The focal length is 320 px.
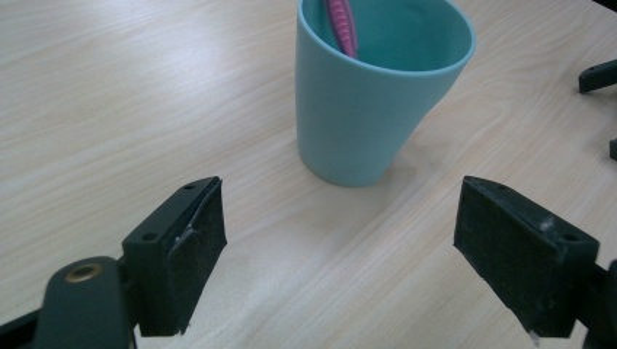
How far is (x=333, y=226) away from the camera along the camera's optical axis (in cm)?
19.8

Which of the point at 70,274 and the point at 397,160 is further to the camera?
the point at 397,160

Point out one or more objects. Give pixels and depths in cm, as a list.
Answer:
- mug (371, 102): 14.1 cm
- pink toothbrush (342, 25): 17.0 cm

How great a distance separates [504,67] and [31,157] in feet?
1.326

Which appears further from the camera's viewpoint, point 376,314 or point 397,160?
point 397,160

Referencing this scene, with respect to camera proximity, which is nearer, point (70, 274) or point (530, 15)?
point (70, 274)

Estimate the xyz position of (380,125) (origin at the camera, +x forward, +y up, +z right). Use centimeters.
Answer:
(15.5, 2.4, 3.5)

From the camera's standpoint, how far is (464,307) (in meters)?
0.180

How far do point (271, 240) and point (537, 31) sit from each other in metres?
0.398

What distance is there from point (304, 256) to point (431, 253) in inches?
3.11

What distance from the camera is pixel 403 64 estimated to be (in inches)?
8.12

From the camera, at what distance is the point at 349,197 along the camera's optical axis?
21.1 cm

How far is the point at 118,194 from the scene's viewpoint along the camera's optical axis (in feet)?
0.632

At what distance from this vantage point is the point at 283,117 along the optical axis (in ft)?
0.803

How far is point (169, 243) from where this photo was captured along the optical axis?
6.7 centimetres

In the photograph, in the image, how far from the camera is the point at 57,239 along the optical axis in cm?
17.3

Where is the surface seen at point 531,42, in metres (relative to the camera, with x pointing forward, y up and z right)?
(0.350, 0.148, 0.250)

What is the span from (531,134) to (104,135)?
33.4 cm
